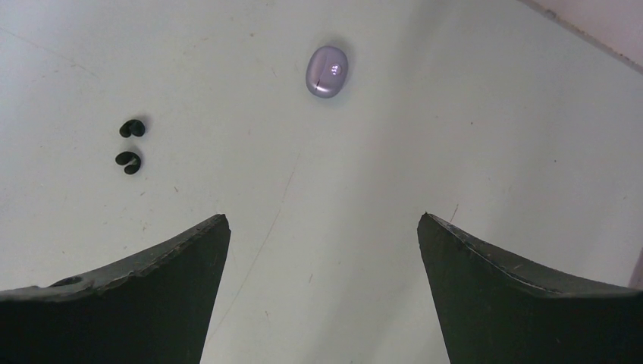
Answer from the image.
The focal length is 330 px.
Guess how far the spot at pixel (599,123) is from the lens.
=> approximately 44 cm
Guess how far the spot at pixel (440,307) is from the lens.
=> approximately 12 cm
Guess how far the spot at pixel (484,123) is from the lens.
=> approximately 42 cm
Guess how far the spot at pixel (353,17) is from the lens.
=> approximately 43 cm
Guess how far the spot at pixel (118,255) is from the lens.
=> approximately 36 cm
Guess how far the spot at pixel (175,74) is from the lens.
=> approximately 39 cm
